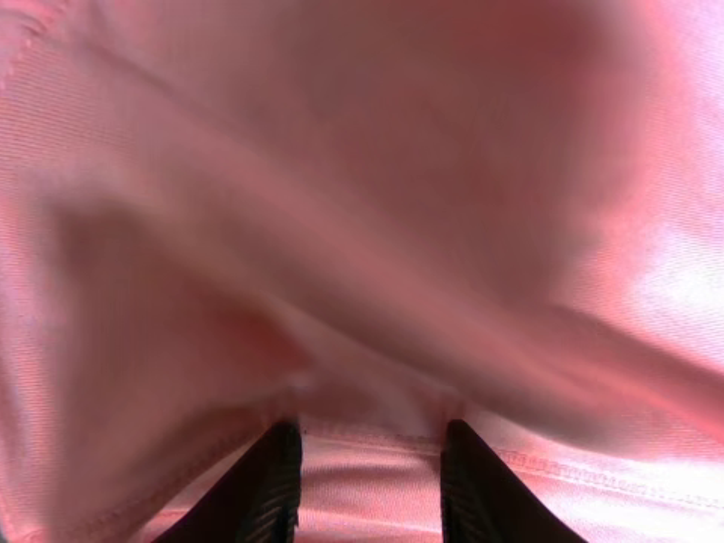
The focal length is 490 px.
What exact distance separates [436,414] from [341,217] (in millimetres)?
43

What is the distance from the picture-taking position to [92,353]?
90 millimetres

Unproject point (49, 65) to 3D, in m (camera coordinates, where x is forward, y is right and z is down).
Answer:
(0.078, -0.050, -0.033)

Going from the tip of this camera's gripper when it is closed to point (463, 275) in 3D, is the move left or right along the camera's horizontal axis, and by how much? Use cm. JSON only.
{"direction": "right", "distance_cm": 2.0}

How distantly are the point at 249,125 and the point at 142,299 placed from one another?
0.121ft

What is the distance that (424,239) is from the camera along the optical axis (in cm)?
9.0

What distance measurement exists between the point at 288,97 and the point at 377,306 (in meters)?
0.039

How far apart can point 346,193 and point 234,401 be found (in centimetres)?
4.5

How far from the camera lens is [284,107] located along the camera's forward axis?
0.082 meters

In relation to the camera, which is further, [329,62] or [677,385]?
[677,385]

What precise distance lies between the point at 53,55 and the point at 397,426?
88 millimetres

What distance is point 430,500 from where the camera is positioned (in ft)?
0.325

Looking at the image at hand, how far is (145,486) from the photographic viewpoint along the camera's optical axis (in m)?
0.096

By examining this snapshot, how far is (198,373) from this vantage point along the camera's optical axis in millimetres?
91

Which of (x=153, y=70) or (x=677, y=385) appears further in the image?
(x=677, y=385)

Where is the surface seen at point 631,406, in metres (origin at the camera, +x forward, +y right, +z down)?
(0.100, 0.055, 0.028)

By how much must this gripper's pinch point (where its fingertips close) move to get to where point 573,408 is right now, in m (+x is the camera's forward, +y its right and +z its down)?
(0.002, 0.044, -0.007)

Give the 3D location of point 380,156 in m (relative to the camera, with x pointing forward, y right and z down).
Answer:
(0.086, 0.003, -0.020)

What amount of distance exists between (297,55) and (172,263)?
42 millimetres

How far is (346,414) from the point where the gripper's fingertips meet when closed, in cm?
0.6

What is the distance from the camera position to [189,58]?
7.9cm

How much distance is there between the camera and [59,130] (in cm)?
8.0

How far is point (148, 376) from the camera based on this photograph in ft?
0.297
